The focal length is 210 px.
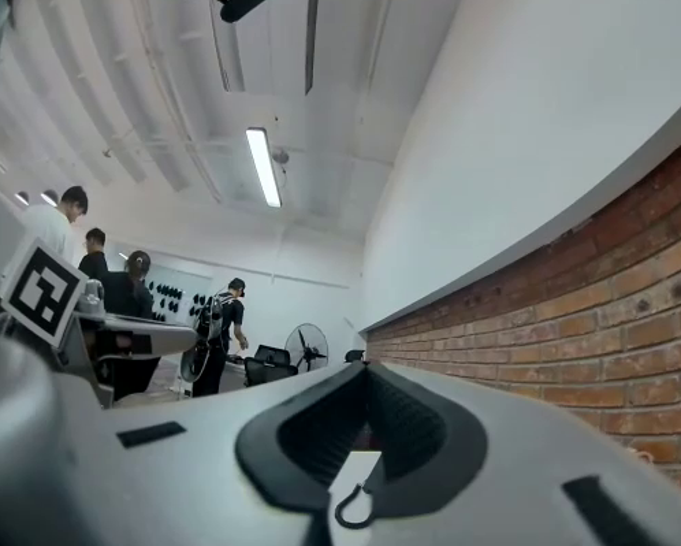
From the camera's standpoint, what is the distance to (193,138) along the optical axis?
2225 millimetres

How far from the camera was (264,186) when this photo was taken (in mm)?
2456

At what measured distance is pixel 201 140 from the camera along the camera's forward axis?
230.7 cm

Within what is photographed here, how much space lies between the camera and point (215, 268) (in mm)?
3383

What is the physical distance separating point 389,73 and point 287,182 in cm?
197.7

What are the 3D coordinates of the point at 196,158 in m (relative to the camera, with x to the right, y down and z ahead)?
(-2.352, -1.778, 2.701)

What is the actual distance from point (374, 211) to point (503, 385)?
2.792m

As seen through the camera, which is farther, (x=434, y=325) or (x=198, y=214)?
(x=198, y=214)

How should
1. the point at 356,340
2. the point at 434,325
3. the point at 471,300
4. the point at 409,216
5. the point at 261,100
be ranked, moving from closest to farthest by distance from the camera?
the point at 471,300
the point at 434,325
the point at 409,216
the point at 261,100
the point at 356,340

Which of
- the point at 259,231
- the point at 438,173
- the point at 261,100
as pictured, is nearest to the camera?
the point at 438,173

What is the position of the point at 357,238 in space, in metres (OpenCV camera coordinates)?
(0.311, -0.634, 3.750)

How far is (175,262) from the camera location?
11.445 feet

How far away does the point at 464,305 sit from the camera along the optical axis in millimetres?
826

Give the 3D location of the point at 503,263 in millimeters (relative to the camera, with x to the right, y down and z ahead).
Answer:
(521, -26, 538)

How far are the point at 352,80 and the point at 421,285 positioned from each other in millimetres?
1824

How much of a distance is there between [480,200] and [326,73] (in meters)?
1.798

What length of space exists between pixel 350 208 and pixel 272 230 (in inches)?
61.16

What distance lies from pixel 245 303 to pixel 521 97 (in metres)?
3.677

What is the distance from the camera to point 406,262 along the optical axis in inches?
51.78

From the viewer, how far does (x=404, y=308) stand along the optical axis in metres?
1.252

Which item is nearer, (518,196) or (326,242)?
(518,196)

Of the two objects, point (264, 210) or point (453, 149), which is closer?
point (453, 149)

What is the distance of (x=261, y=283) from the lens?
3.337 meters
